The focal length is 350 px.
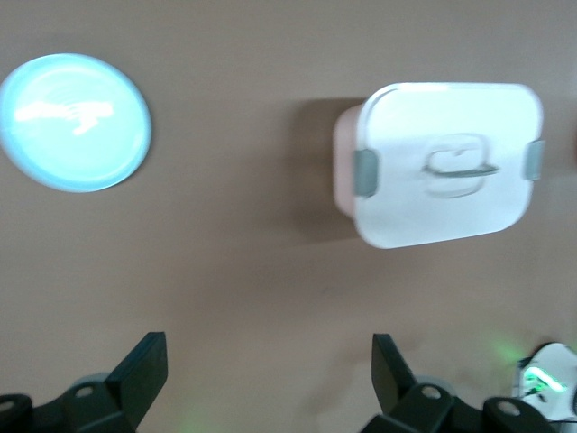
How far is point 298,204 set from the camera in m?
0.634

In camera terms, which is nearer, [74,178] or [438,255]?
[74,178]

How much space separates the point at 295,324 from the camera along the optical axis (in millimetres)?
690

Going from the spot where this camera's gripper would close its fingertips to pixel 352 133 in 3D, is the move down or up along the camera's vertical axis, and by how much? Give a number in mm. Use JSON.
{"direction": "up", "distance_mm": 191}

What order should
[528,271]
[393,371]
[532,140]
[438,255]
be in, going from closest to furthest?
[393,371], [532,140], [438,255], [528,271]

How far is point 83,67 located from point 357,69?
1.397ft

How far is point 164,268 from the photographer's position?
586mm

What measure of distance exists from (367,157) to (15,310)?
576mm

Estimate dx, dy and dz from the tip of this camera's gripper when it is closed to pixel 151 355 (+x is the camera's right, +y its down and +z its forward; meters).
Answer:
(-0.044, -0.009, -0.028)

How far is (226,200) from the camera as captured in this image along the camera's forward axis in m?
0.592

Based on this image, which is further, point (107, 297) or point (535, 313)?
point (535, 313)

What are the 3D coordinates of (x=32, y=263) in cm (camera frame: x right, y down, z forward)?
(-39.1, 6.6, 52.4)

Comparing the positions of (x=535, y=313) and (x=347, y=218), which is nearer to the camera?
(x=347, y=218)

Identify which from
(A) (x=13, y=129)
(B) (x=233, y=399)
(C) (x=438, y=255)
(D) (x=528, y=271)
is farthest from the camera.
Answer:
(D) (x=528, y=271)

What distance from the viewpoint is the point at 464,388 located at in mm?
892

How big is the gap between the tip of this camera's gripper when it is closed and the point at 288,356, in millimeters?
579

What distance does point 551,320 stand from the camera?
937 mm

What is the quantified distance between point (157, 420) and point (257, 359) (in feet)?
0.700

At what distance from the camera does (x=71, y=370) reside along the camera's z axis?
57.8cm

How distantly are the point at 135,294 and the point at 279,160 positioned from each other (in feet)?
1.090

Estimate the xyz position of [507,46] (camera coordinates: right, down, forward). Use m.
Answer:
(0.430, -0.346, 0.689)

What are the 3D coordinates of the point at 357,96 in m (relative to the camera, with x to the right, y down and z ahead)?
(0.118, -0.221, 0.620)

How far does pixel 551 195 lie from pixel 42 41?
3.400ft

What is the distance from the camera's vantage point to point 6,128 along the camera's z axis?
1.525 feet

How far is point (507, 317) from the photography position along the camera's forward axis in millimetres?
878

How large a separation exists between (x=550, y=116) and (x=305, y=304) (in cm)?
68.0

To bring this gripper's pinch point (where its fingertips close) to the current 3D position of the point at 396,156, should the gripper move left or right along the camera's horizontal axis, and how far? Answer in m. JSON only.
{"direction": "right", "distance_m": 0.160}
